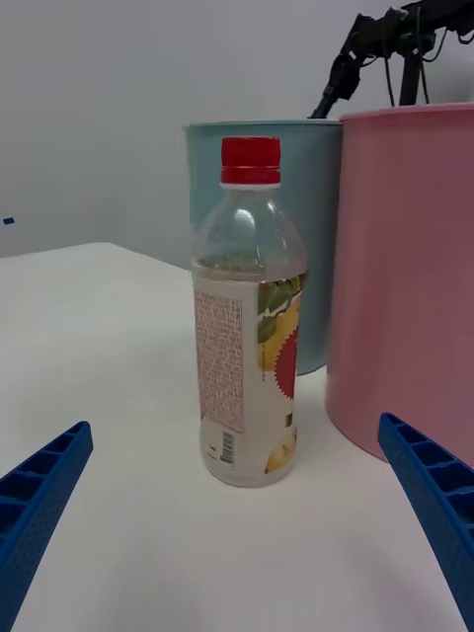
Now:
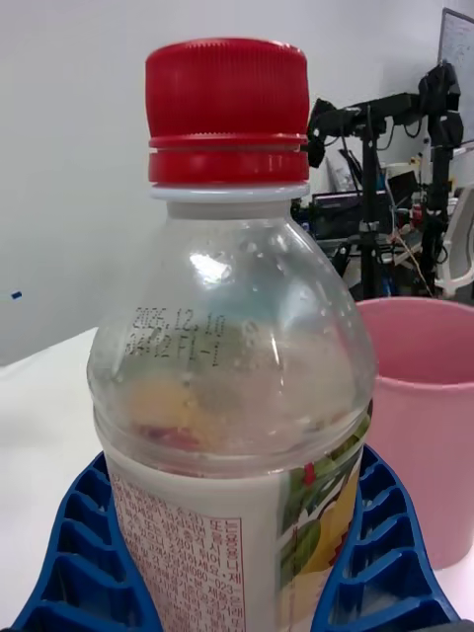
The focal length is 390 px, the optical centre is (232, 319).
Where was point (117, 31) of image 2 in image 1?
out of view
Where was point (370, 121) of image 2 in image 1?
[419, 26]
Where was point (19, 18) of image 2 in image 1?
out of view
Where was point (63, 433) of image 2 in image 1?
[13, 314]
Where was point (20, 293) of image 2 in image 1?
[13, 219]
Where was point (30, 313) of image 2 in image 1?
[21, 242]
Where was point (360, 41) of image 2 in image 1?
hidden
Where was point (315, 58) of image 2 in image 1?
hidden
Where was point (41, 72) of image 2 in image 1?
out of view
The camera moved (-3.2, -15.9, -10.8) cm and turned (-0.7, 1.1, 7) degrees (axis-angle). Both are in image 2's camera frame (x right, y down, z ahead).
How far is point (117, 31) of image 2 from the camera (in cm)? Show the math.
Match in image 1: out of view, so can't triangulate
Estimated depth ≈ 133.7 cm
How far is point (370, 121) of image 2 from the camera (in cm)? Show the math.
Match in image 1: (419, 26)
Lens distortion: too large to triangulate
Estimated depth ≈ 78.7 cm
